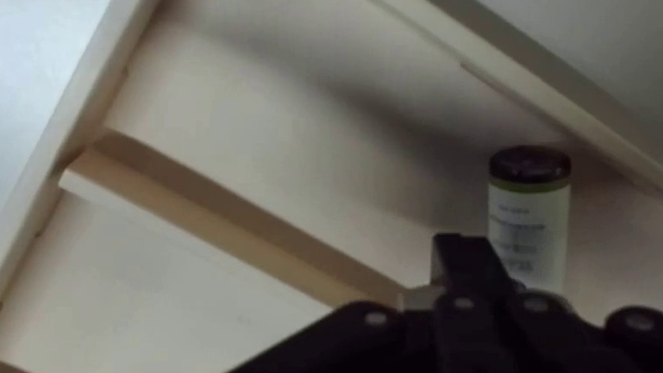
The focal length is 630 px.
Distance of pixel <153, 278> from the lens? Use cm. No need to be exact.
Maybe 21 centimetres.
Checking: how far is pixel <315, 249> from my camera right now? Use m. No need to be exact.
Roughly 0.21 metres from the viewpoint.
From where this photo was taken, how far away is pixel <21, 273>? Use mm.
I'd estimate 206 millimetres.
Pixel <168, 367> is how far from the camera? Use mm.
222 millimetres or so.
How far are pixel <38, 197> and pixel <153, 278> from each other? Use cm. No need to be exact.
Close to 5 centimetres.
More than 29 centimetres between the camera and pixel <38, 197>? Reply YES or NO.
NO
